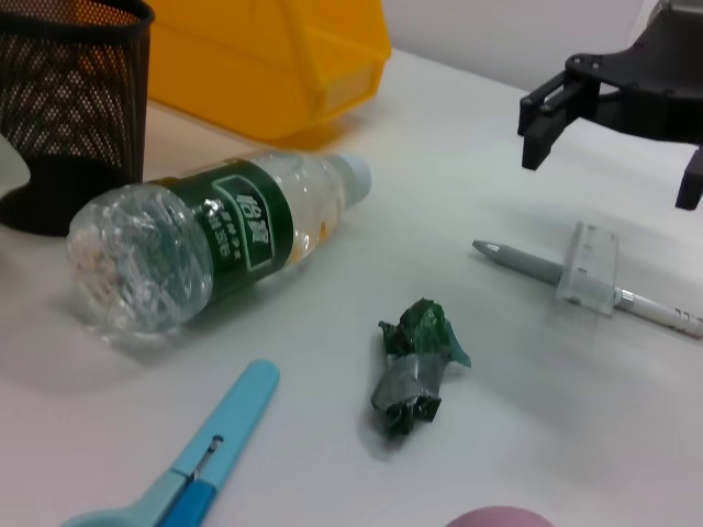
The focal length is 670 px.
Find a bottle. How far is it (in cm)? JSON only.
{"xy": [162, 247], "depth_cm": 25.0}
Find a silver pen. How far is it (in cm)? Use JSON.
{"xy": [538, 268], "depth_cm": 40.3}
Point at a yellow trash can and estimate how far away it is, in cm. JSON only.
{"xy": [261, 68], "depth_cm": 45.3}
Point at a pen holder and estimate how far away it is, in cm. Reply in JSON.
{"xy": [74, 55], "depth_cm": 29.0}
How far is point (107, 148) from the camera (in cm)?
32.6
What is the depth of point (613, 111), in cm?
31.1
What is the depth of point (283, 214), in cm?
30.1
